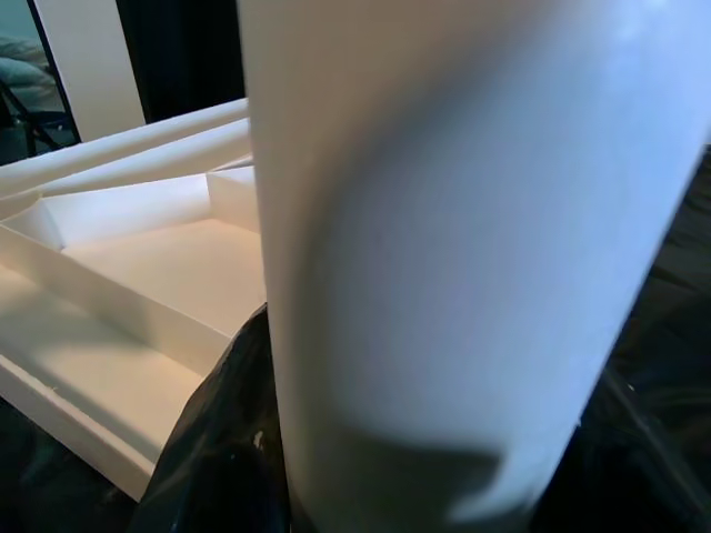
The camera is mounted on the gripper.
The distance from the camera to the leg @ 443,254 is 4.9 cm.
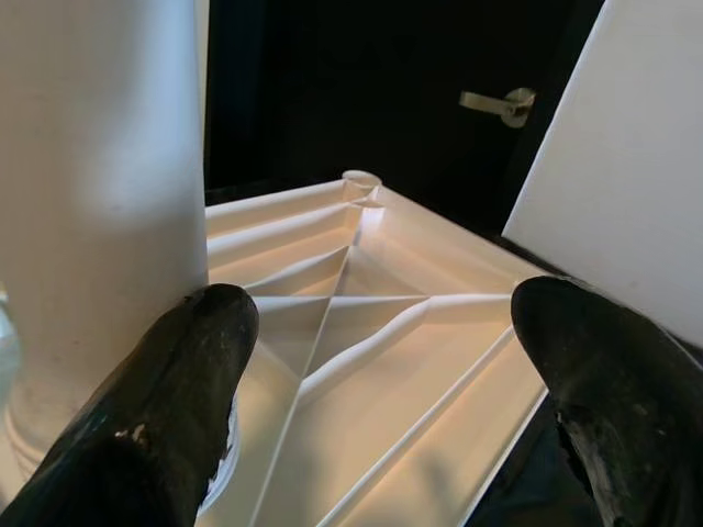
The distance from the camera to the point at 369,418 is 28.5 cm.
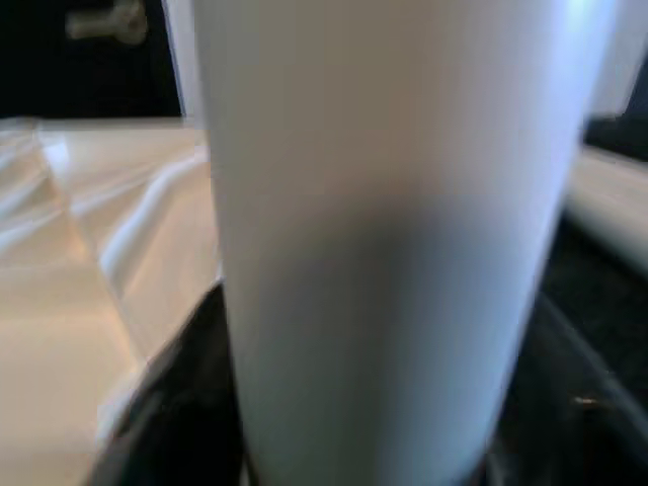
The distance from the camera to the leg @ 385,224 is 5.0 cm.
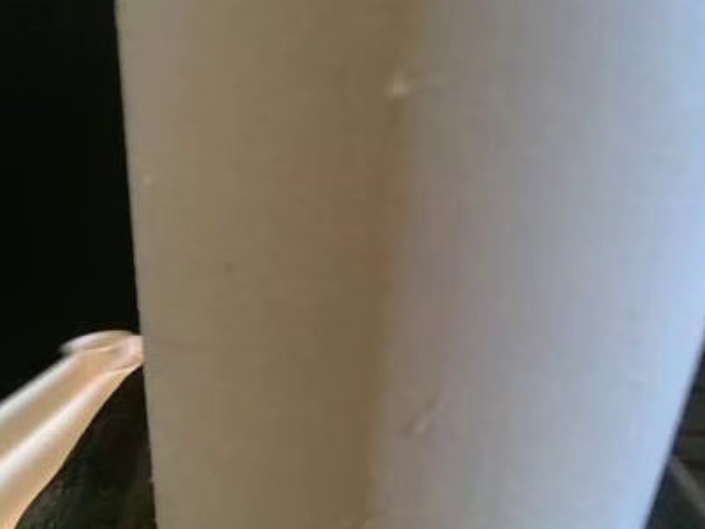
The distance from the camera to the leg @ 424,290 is 5.0 cm.
